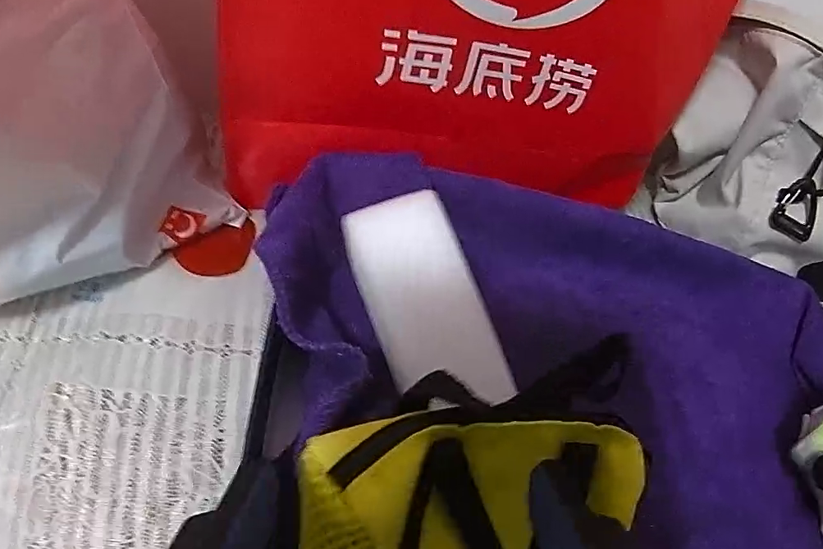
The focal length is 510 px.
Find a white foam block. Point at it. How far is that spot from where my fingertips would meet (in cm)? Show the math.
Where the fingertips would meet: at (402, 471), depth ≈ 13.1 cm
White foam block: at (419, 295), depth ≈ 15.4 cm
Ahead = object depth - fingertip depth = 15.4 - 13.1 = 2.3 cm
Right of the fingertips ≈ 0.5 cm
Down from the fingertips ≈ -4.8 cm
Distance = √(ahead² + right² + down²) = √(2.3² + 0.5² + (-4.8)²) = 5.3 cm
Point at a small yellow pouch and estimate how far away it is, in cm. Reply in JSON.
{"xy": [468, 509], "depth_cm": 13.5}
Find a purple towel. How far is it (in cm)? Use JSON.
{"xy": [658, 359], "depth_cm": 23.6}
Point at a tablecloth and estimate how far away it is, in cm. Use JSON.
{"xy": [43, 425], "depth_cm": 15.9}
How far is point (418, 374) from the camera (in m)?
0.15
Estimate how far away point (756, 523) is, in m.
0.19
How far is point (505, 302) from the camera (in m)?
0.23
